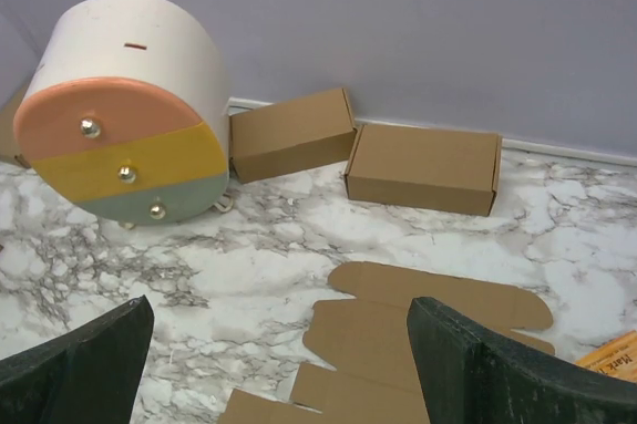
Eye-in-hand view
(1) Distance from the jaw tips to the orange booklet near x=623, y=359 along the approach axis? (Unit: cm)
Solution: 10.0 centimetres.
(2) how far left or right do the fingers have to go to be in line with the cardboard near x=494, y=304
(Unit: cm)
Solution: 23.0 centimetres right.
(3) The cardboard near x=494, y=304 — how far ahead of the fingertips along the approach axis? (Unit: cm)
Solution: 18.0 centimetres.
